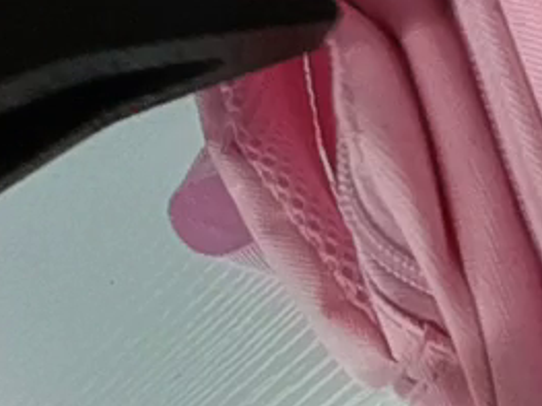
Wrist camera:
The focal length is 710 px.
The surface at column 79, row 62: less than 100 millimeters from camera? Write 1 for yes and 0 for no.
1
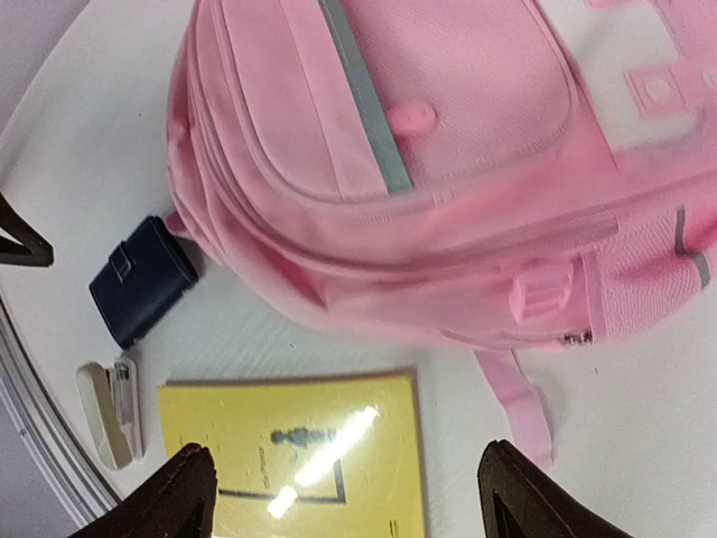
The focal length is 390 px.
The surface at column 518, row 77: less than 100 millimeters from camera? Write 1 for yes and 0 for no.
0
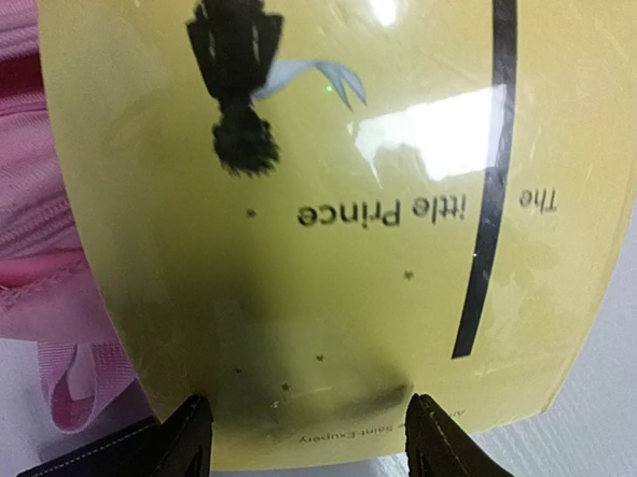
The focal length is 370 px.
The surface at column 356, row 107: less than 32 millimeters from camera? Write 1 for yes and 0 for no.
0
